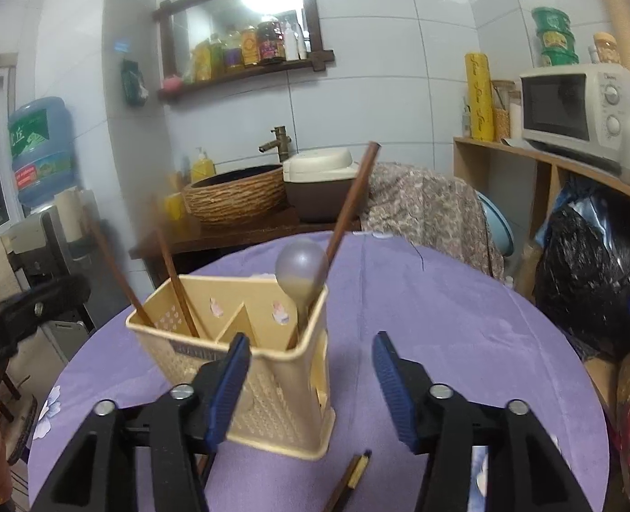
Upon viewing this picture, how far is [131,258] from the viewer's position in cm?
90.9

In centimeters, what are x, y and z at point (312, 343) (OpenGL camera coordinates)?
(-0.1, -5.0, -15.4)

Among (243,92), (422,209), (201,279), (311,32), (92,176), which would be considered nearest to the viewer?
(201,279)

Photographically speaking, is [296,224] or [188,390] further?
[296,224]

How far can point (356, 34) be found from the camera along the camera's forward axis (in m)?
0.881

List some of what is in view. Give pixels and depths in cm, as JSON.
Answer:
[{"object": "cream utensil holder", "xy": [274, 391], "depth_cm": 15.4}, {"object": "purple tablecloth", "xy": [447, 328], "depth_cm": 32.8}, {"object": "grey spoon", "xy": [302, 269], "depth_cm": 17.1}, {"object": "loose chopsticks", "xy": [338, 505], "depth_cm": 15.7}]

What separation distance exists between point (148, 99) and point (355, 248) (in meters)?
1.088

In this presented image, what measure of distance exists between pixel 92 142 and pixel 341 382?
108.8 cm

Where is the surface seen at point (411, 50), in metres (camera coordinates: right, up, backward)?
(0.408, 0.872, -0.894)

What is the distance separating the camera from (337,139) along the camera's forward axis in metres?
1.094

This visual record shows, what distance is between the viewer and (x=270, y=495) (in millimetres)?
172

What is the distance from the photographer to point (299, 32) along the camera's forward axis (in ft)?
2.808

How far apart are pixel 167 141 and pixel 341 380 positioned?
126.2 cm

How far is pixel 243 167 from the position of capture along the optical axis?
1154mm

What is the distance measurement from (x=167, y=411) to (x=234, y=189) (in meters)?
0.769

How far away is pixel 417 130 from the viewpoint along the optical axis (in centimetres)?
105.2

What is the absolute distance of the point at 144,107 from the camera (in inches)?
34.78

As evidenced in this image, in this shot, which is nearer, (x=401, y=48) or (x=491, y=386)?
(x=491, y=386)
